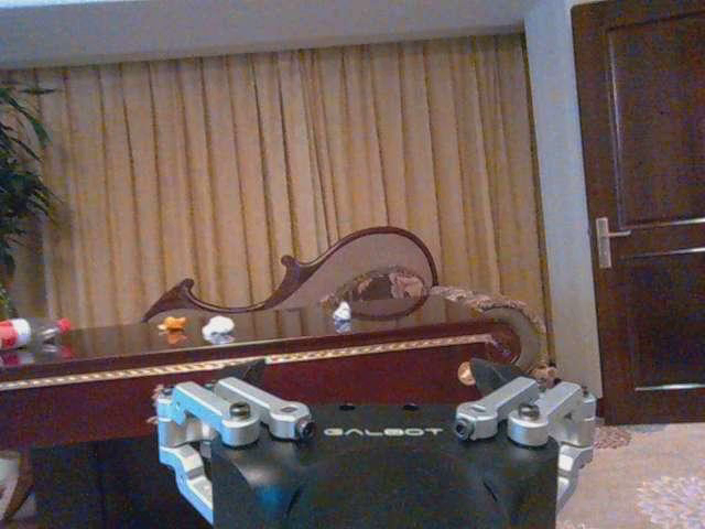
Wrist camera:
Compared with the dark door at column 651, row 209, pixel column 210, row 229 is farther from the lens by 84 cm.
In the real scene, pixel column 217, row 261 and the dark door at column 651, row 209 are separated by 243 cm, point to point.
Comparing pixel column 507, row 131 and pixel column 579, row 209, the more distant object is pixel column 507, row 131.
